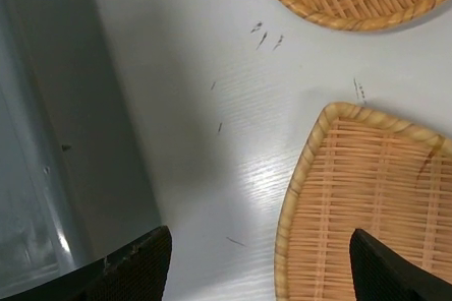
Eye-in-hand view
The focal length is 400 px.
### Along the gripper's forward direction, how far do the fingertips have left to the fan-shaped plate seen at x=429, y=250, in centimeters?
6.9 cm

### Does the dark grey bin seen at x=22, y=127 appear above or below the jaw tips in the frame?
Above

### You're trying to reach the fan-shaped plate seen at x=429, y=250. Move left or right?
Right

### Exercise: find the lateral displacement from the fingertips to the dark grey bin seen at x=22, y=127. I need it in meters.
Left by 0.131 m

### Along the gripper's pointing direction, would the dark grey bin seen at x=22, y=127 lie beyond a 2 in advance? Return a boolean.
True

